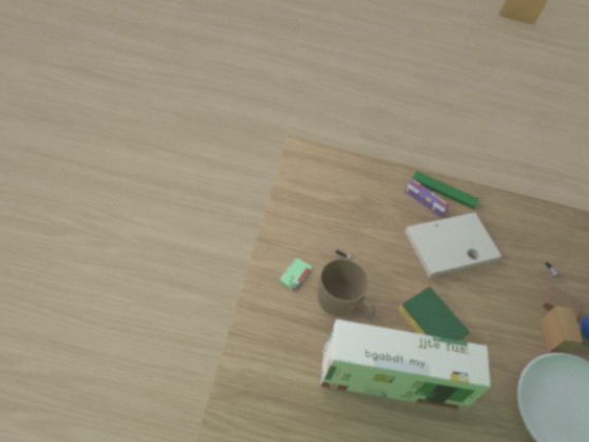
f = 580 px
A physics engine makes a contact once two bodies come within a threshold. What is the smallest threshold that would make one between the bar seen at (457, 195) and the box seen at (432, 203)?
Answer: 0.01m
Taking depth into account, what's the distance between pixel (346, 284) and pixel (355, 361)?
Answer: 0.20m
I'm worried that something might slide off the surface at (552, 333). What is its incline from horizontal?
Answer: 90 deg
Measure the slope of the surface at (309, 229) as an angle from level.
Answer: 0 deg
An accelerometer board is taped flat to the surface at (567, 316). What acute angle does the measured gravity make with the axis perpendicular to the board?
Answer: 0 deg
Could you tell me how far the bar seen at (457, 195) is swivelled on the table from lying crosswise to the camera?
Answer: 26 deg
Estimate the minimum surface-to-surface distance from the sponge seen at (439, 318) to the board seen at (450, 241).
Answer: 0.03m
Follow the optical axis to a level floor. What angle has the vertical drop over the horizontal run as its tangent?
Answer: 53 deg
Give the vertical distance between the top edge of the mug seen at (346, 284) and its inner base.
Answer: 0.06m
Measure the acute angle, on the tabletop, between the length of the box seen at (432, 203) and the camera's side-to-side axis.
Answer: 41 deg
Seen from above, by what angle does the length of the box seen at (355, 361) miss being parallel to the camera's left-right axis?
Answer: 7 deg
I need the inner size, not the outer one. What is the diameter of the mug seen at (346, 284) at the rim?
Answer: 0.07m
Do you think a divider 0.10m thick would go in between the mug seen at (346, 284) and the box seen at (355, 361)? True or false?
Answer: false
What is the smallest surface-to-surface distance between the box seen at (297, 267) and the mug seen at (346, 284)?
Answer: 0.03m
